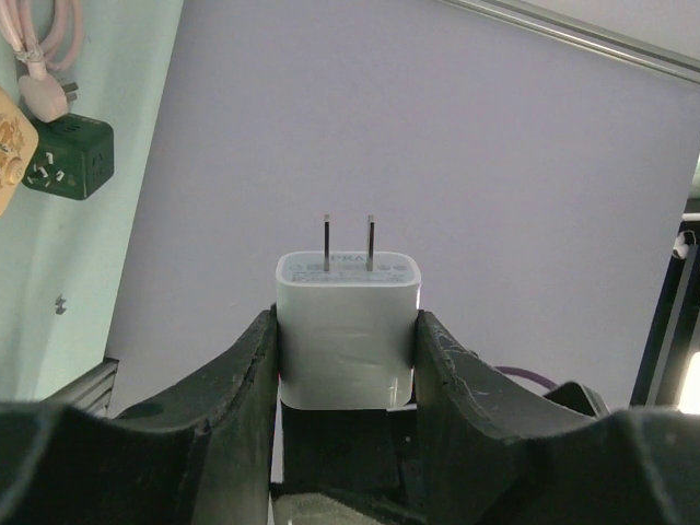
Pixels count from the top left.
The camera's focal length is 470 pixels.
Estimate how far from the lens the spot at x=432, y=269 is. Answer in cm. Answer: 81.6 centimetres
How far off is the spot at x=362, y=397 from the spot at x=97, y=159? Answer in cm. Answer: 38.2 centimetres
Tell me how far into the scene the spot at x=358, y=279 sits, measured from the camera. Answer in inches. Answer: 5.1 inches
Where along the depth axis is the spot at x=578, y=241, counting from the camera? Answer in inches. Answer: 32.9 inches
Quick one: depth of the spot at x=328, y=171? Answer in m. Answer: 0.783 metres
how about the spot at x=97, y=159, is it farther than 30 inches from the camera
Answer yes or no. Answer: no
